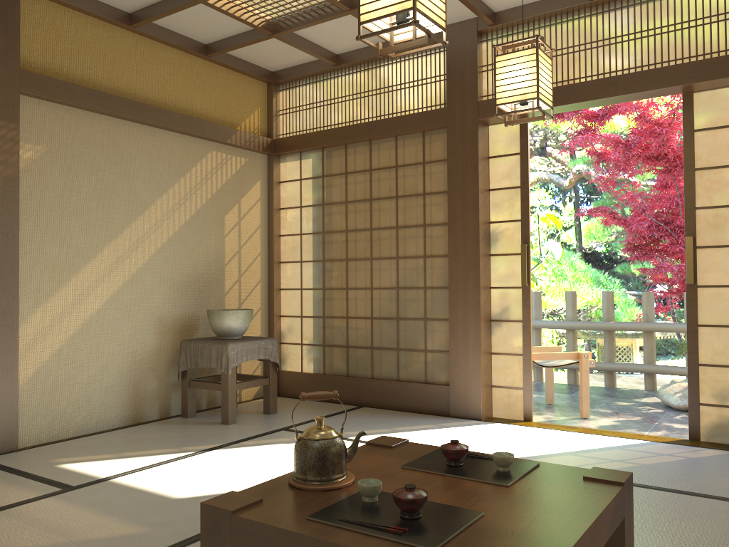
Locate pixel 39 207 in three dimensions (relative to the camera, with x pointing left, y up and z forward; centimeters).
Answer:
(210, 43, 409)

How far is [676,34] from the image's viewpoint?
4029 mm

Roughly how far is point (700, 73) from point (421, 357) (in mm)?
2743

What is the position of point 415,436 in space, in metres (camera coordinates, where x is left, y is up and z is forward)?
(-0.33, -1.07, 4.13)

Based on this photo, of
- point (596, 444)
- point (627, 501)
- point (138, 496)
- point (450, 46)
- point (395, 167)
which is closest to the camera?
point (627, 501)

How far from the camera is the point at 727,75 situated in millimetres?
3787

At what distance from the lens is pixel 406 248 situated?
16.8ft

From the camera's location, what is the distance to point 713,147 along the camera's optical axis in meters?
4.00

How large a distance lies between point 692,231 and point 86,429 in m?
4.23

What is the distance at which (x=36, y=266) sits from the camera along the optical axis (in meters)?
4.07

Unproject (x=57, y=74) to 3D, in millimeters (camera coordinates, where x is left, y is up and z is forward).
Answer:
(2047, 1326, 4207)

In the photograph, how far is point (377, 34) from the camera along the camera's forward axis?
2.07 m

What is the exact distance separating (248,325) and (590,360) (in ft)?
9.17

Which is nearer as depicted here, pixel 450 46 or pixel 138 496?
pixel 138 496

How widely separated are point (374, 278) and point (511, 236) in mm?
1203

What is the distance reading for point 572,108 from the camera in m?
4.42

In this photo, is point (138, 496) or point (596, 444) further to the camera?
point (596, 444)

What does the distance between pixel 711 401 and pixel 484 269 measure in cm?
171

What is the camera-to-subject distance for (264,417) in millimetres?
4788

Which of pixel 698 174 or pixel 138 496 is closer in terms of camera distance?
pixel 138 496

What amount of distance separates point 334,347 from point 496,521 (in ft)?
12.7

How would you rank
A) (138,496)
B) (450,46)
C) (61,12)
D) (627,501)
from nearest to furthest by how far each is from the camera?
(627,501) → (138,496) → (61,12) → (450,46)

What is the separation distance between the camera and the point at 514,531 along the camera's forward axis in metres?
1.65
